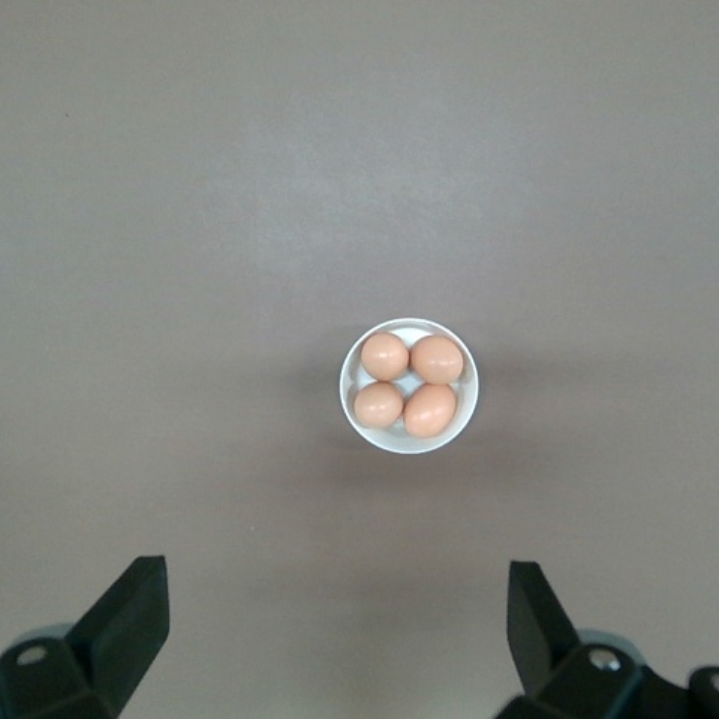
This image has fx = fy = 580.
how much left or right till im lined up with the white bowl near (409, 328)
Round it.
4 cm right.

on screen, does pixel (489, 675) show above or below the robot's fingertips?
Below.

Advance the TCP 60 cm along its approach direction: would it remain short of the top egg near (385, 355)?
Nope.

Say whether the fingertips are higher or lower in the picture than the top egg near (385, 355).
Lower.

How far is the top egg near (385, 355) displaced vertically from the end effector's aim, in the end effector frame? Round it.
3 cm up.

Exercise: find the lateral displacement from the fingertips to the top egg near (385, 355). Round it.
2 cm right.

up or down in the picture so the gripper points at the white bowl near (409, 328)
Up.

